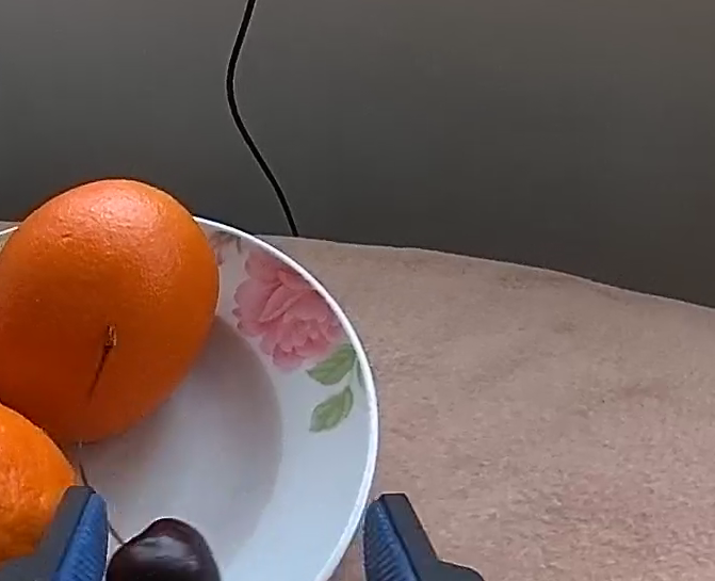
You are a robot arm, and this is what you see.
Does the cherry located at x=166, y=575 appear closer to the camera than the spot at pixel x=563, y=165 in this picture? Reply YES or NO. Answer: YES
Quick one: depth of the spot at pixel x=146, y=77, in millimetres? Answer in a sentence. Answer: The camera is separated from the spot at pixel x=146, y=77 by 370 millimetres.
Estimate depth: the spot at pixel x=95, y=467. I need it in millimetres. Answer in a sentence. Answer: Along the camera's viewing axis, the spot at pixel x=95, y=467 is 178 millimetres out.
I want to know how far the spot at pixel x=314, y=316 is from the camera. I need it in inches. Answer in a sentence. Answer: The spot at pixel x=314, y=316 appears at a camera distance of 7.7 inches.
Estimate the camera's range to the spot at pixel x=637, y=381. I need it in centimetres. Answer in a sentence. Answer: The z-distance from the camera to the spot at pixel x=637, y=381 is 22.2 centimetres.
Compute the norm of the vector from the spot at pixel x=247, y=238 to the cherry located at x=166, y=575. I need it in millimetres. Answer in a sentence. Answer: The straight-line distance between the spot at pixel x=247, y=238 and the cherry located at x=166, y=575 is 119 millimetres.
